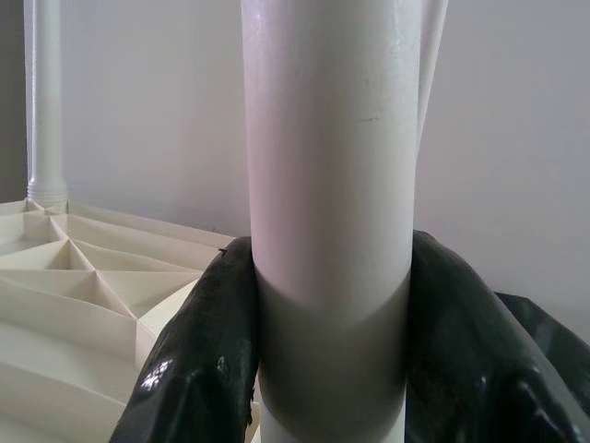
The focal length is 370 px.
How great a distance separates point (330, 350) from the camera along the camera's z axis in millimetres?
67

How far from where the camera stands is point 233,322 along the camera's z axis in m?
0.061

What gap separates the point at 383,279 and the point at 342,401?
0.99 inches

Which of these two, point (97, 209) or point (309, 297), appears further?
point (97, 209)

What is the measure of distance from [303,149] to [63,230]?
0.426 m

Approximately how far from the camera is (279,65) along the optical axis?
0.201 ft

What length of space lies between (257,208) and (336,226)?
0.017 meters

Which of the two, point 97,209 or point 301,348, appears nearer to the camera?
point 301,348

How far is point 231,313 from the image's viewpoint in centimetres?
6.2

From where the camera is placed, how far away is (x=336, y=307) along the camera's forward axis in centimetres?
6.5

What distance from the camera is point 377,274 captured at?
0.065 metres

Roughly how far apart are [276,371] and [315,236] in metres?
0.031

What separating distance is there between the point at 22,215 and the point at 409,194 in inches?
18.15

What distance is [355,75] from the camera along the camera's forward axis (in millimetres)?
59

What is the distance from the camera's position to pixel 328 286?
6.4 centimetres

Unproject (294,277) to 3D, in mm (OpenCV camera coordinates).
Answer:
(0, 11, 66)

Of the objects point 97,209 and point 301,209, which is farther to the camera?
point 97,209

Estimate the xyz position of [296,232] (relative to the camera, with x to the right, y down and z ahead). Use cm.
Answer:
(0.0, 0.3, 6.4)

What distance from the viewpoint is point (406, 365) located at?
0.072 metres

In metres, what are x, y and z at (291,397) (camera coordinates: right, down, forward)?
(-0.001, 0.036, 0.074)
